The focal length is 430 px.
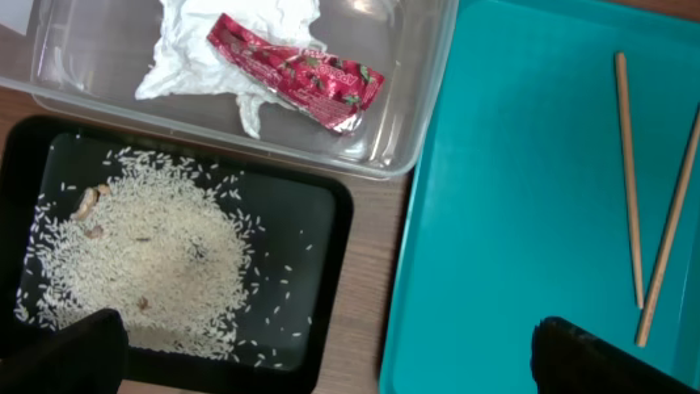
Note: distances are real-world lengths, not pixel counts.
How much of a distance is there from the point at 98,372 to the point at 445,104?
0.35m

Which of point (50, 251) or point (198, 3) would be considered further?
point (50, 251)

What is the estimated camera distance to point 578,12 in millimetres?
397

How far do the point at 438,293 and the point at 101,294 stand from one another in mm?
294

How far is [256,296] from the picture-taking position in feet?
1.22

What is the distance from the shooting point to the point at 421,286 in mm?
392

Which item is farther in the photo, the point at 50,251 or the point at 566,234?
the point at 566,234

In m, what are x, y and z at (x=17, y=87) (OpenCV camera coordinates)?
(-0.221, -0.073, 0.269)

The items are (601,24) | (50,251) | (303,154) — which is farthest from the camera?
(601,24)

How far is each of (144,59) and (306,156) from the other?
6.78 inches

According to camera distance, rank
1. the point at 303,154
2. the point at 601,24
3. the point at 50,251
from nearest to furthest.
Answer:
the point at 303,154 < the point at 50,251 < the point at 601,24

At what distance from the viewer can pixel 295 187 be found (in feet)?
1.22

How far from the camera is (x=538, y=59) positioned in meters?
0.40

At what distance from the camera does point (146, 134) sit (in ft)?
1.15

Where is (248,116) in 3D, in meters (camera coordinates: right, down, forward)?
(-0.082, -0.065, 0.341)

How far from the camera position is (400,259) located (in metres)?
0.38

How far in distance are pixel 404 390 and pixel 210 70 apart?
324 mm

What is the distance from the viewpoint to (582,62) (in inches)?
15.91

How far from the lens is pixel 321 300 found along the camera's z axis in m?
0.38

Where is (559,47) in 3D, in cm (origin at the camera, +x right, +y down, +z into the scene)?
(19.6, -14.0, 40.0)

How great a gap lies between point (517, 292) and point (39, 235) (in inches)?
16.64

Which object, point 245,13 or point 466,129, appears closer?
point 245,13

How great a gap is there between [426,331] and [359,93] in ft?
0.72
